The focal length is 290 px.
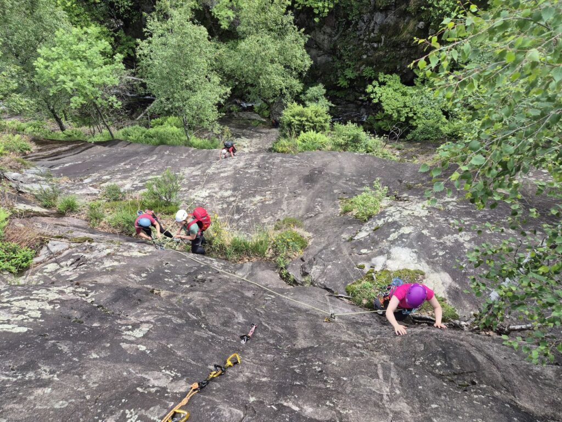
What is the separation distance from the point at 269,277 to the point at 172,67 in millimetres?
10868

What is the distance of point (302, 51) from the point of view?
17.4 meters

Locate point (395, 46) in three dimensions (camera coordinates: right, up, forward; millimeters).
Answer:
(7410, 10643, 18625)

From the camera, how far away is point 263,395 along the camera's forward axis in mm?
2502

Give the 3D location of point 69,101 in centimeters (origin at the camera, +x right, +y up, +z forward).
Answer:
(-1180, 608, 1605)

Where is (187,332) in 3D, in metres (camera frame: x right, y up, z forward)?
(-1.02, -1.32, 3.14)

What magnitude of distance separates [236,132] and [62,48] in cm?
1046

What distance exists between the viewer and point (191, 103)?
1288 cm

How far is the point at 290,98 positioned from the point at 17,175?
14466 millimetres

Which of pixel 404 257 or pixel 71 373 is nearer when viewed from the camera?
pixel 71 373

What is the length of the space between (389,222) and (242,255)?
3385mm

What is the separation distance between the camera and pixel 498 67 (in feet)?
5.04

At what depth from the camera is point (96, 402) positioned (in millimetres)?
2100

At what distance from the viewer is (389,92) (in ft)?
58.3

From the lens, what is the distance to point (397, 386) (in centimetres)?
276

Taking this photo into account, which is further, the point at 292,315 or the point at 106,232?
the point at 106,232

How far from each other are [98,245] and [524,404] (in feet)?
20.3

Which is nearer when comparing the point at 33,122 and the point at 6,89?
the point at 6,89

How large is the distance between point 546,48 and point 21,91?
68.3 feet

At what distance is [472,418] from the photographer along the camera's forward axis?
235 cm

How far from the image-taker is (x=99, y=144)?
13656mm

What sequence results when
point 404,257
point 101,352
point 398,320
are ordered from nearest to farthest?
1. point 101,352
2. point 398,320
3. point 404,257

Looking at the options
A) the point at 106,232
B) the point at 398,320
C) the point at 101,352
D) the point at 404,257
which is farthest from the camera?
the point at 106,232
